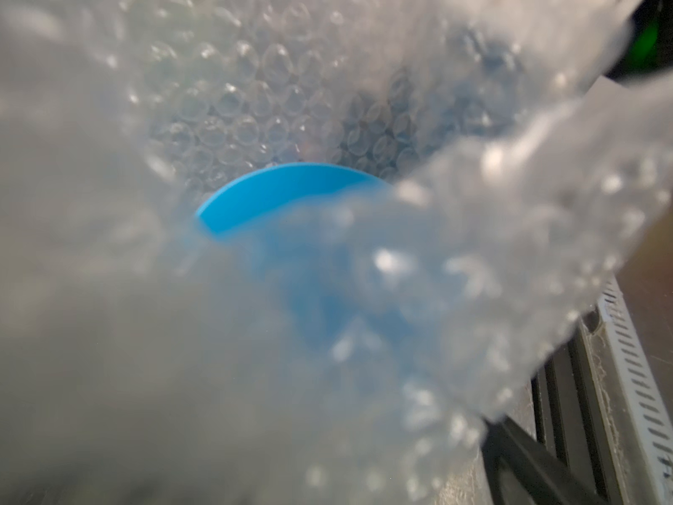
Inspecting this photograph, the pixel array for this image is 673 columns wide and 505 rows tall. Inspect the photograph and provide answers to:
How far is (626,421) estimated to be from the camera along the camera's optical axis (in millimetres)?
234

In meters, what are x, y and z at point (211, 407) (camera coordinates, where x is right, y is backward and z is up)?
(-0.043, -0.101, -0.051)

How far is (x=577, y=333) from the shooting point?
0.29m

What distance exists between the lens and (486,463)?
8.9 cm

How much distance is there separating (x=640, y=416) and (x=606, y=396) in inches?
1.15

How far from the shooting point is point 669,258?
38.9cm

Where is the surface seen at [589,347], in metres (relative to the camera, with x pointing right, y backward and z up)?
(0.269, -0.280, -0.094)

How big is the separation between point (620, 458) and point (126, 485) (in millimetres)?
339

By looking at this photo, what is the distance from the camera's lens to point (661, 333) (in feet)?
0.98

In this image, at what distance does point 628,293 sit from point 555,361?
0.17 meters

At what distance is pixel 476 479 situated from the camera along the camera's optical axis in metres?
0.20

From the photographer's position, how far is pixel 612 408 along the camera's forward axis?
0.788ft

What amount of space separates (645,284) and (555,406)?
0.26 m

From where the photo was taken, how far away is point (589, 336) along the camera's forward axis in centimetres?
28.9

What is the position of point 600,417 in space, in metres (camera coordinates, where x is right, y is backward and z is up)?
(0.239, -0.235, -0.139)

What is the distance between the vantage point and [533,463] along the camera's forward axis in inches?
2.53
